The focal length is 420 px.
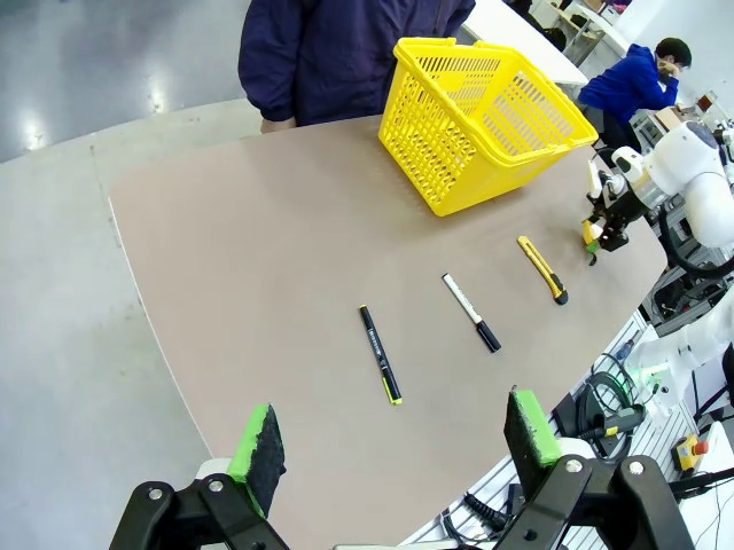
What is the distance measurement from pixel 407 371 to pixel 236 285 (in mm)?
241

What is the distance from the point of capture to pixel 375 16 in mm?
649

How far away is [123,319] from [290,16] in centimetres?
110.4

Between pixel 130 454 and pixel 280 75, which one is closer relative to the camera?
pixel 280 75

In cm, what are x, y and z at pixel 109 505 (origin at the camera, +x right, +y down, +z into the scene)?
(-78.3, 69.7, 96.7)

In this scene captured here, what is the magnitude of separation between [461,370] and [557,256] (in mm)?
350

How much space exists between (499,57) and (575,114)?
0.593ft

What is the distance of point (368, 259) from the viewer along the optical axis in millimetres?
582

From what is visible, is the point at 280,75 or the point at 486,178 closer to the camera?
the point at 486,178

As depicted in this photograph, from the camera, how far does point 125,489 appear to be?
3.322 ft

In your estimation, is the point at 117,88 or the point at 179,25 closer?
the point at 117,88

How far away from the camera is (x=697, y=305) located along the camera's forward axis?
1.938m

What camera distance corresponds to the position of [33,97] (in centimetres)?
145.5

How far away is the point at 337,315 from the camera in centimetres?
52.6

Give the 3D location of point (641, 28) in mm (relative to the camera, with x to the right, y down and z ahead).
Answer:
(2645, -2398, 2801)

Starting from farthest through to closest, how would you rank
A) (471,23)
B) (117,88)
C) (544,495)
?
(117,88), (471,23), (544,495)

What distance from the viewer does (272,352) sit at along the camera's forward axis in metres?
0.474

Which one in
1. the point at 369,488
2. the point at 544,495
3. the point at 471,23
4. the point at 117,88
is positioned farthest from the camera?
the point at 117,88

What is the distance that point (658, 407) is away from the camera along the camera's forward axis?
0.855 metres

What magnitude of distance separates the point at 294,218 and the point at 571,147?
1.476 feet

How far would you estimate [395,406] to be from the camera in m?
0.496

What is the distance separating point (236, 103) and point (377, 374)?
5.892ft

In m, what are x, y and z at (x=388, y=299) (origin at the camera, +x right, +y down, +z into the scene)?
(0.032, 0.028, 0.564)
